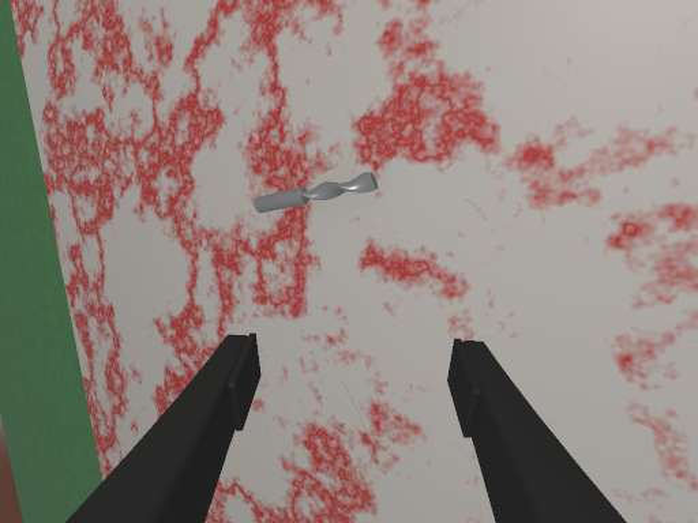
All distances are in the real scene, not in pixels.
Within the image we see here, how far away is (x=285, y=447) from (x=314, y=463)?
31 mm

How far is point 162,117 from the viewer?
34.5cm

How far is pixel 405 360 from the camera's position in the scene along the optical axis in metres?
0.252

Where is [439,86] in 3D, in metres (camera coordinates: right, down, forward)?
(0.053, -0.103, 0.217)

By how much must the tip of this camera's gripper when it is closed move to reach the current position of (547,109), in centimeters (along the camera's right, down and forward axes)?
(10.2, -11.0, 7.4)

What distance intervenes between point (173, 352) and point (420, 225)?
29.9 cm

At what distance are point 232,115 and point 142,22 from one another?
146mm

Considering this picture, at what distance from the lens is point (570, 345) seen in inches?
7.91

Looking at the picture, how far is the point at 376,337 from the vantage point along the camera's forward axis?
0.261 metres

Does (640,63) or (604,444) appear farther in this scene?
(604,444)

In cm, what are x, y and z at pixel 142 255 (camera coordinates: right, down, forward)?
(-21.9, -0.7, 39.1)

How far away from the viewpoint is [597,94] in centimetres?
18.1

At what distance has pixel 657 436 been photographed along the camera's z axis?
187 millimetres

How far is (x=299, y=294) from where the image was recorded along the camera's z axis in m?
0.291

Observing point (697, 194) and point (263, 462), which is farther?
point (263, 462)

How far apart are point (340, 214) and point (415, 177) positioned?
2.37 inches

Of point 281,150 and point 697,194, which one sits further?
point 281,150

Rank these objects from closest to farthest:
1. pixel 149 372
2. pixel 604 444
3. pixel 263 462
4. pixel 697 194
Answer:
pixel 697 194
pixel 604 444
pixel 263 462
pixel 149 372

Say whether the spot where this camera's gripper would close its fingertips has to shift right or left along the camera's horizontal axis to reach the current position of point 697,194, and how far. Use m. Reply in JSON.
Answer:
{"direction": "right", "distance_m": 0.156}

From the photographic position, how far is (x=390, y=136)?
236 mm

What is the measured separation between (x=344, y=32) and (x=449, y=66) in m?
0.078

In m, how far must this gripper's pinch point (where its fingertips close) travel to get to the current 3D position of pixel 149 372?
0.384

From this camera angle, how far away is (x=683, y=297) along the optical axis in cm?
17.5

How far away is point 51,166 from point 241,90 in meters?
0.338

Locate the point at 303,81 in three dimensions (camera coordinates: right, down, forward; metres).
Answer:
(-0.033, -0.129, 0.263)

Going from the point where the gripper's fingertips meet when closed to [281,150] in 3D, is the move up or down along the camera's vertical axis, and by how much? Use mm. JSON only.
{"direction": "up", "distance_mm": 115}

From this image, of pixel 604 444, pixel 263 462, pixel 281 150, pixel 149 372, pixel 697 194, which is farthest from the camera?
pixel 149 372
